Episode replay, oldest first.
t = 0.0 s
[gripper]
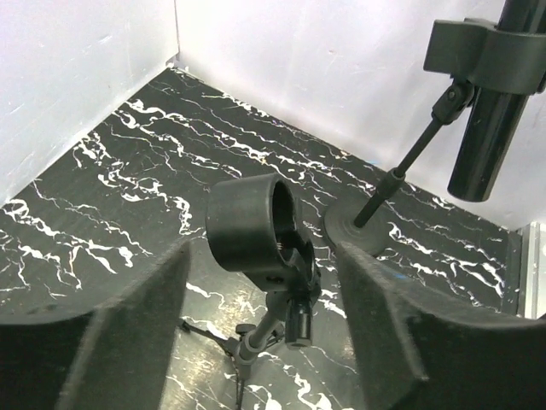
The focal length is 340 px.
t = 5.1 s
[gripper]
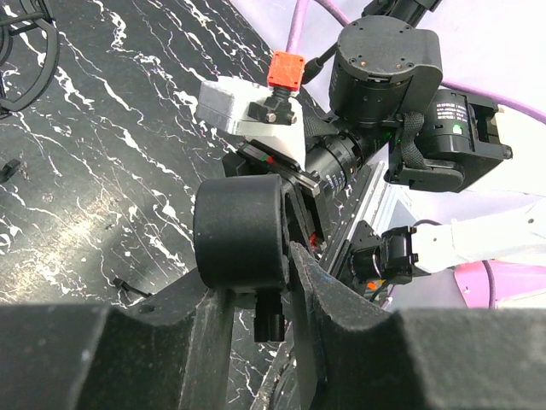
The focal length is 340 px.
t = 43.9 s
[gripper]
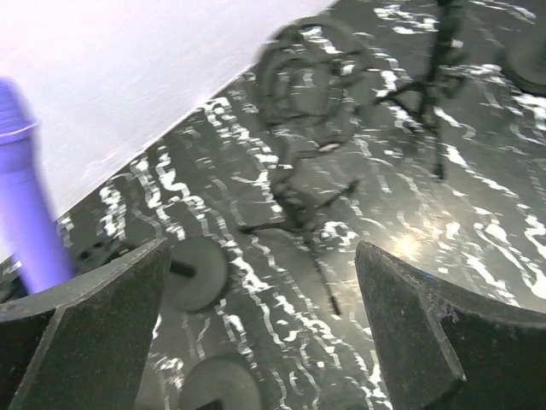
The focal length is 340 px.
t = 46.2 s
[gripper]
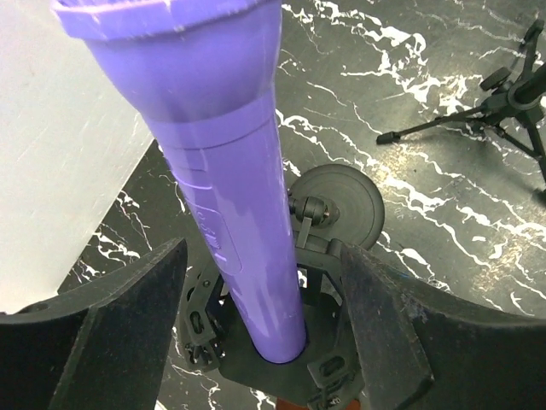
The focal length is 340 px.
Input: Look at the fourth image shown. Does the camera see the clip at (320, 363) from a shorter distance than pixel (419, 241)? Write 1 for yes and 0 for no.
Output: 1
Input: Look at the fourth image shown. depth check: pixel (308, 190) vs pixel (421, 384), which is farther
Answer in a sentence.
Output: I think pixel (308, 190).
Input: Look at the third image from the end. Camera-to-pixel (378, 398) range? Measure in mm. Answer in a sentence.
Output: It's 42 mm away.
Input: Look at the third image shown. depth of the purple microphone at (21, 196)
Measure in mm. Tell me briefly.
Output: Around 222 mm.
